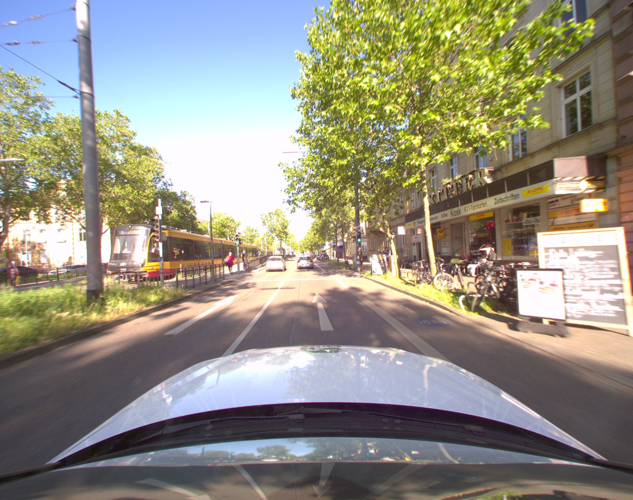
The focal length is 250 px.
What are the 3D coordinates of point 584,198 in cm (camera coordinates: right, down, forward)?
(899, -170, 829)

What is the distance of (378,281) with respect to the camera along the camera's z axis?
12.4m

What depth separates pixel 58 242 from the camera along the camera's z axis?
161ft

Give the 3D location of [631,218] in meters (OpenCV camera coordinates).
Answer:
(9.54, -0.93, 7.47)

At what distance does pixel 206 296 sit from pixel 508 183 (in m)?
12.6

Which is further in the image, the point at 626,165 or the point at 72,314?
the point at 626,165

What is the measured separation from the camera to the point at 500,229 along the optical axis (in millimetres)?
12580

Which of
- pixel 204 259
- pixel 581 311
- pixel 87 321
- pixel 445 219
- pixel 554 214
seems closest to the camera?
pixel 581 311

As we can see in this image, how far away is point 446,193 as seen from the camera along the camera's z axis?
47.6 feet

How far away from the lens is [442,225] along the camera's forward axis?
17.8m

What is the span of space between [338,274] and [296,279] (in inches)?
176

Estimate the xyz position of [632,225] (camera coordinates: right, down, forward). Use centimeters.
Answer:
(952, -73, 744)

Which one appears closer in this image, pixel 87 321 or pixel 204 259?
pixel 87 321

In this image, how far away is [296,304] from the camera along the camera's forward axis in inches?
297

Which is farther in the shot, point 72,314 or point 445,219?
point 445,219

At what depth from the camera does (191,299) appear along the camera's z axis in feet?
28.4

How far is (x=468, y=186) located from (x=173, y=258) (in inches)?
758

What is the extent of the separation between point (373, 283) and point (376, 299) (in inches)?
171

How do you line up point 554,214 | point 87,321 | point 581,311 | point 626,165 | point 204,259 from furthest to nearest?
point 204,259
point 554,214
point 626,165
point 87,321
point 581,311

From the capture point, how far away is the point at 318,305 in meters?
7.33

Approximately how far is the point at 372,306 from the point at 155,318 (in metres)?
5.58

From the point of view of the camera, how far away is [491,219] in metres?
15.2

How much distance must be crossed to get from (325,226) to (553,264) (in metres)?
23.4
